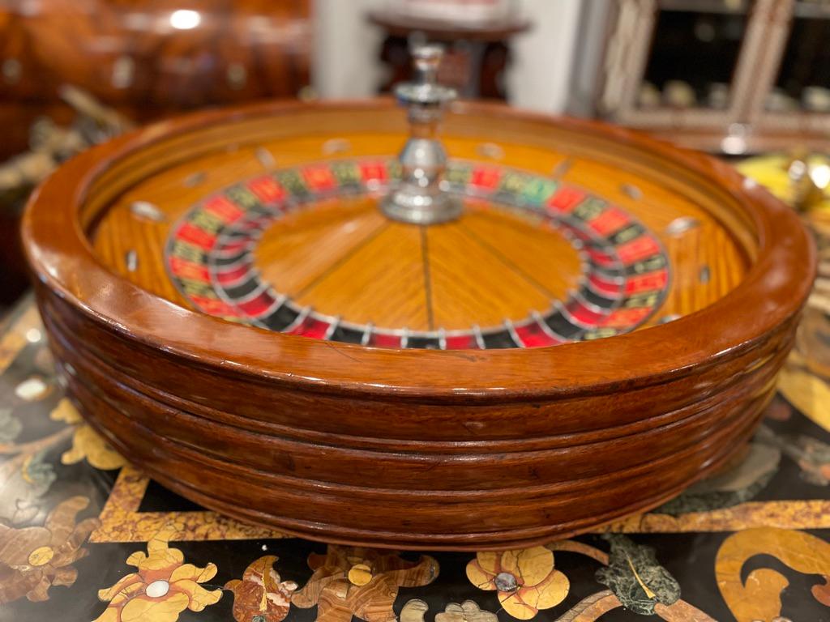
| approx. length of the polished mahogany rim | 0.73 m. |
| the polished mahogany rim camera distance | 1.07 m. |
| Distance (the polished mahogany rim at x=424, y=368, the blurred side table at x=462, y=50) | 2.17 m. |
